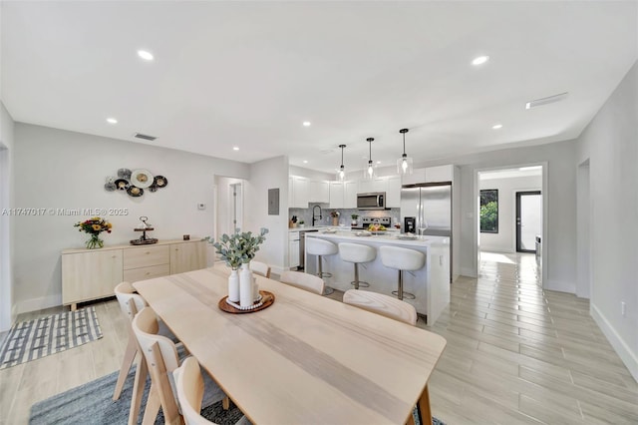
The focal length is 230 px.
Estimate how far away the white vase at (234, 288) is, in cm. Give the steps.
Edges: (233, 269), (234, 302)
True size: about 22.2 cm
Size in the image = sqrt((234 - 233)^2 + (302 - 269)^2) = 33 px
Depth = focal length * true size / size in the image = 230 * 22.2 / 33 = 154.7 cm
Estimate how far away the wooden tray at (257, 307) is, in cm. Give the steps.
Edges: (218, 307), (275, 298)
True size: about 37.4 cm
Size in the image = sqrt((275 - 218)^2 + (307 - 298)^2) = 58 px
Depth = focal length * true size / size in the image = 230 * 37.4 / 58 = 148.3 cm
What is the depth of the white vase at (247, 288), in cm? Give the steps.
Edges: (246, 263), (247, 308)
True size: about 28.7 cm
Size in the image = sqrt((247 - 246)^2 + (308 - 263)^2) = 45 px
Depth = focal length * true size / size in the image = 230 * 28.7 / 45 = 146.7 cm
